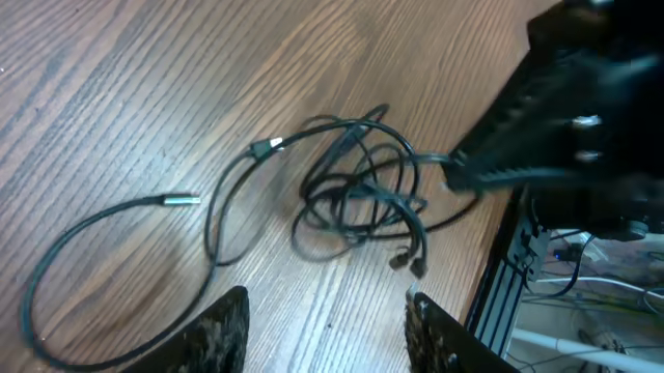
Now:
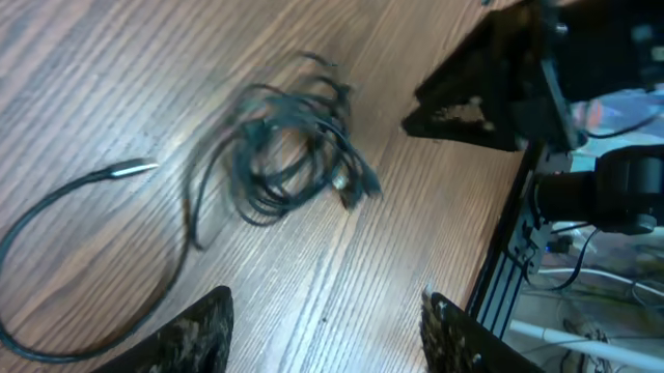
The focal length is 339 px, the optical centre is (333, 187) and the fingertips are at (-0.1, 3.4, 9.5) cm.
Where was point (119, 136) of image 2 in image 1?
[141, 156]
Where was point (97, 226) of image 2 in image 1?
[121, 238]
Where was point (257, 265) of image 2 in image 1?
[265, 274]
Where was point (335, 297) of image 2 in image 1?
[340, 303]
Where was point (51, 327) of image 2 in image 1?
[81, 331]
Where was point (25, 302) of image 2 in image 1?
[59, 307]
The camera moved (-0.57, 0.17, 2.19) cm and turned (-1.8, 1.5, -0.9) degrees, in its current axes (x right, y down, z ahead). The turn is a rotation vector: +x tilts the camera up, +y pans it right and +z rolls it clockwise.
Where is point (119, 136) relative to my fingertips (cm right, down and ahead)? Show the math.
Match in image 1: (141, 156)
Lens distortion: small
Without the rotation = (141, 156) rotated by (1.8, -1.5, 0.9) degrees = (129, 142)
Disparity in x = 129 - 119 = 10 px
Pixels from centre = 129 - 333 = -204 px
Depth = (focal length * move right - pixels from centre * move ahead) / disparity = (339 * (-0.57) - (-204) * 2.19) / 10 = (-193.23 - (-446.76)) / 10 = 253.53 / 10 = 25.4 cm
Right of the camera: about -16.2 cm
Down from the camera: about -3.9 cm
Offset = (right, down, depth) - fingertips = (-16.2, -3.9, 25.4) - (-0.1, 3.4, 9.5) = (-16.1, -7.3, 15.9) cm
Would closing now pinch that exact spot? no
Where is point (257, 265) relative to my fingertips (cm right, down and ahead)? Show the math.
Match in image 1: (265, 274)
Lens distortion: small
Without the rotation = (265, 274) rotated by (1.8, -1.5, 0.9) degrees = (255, 262)
Disparity in y = 262 - 265 = -3 px, too small to triangulate
Depth: about 28.9 cm
Right of the camera = (x - centre x) * depth / focal length = (257 - 333) * 28.9 / 339 = -6.5 cm
Down from the camera = (y - centre y) * depth / focal length = (265 - 187) * 28.9 / 339 = 6.6 cm
Offset = (right, down, depth) - fingertips = (-6.5, 6.6, 28.9) - (-0.1, 3.4, 9.5) = (-6.4, 3.2, 19.4) cm
Would closing now pinch that exact spot? no
